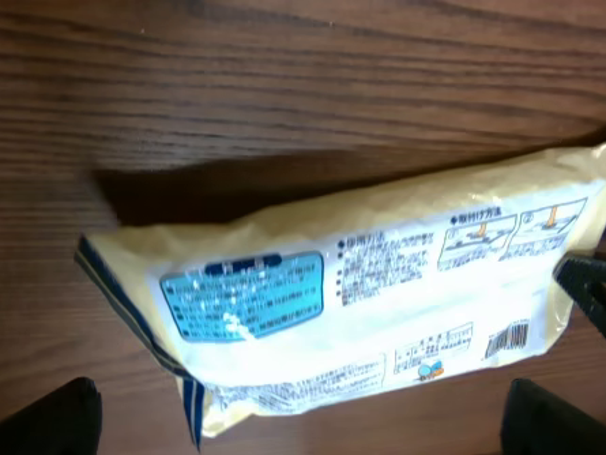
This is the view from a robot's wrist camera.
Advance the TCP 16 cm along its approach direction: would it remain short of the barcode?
no
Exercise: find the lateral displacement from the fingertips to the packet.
right: 3.0 cm
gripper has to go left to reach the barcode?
no
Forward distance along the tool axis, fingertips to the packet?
8.4 cm
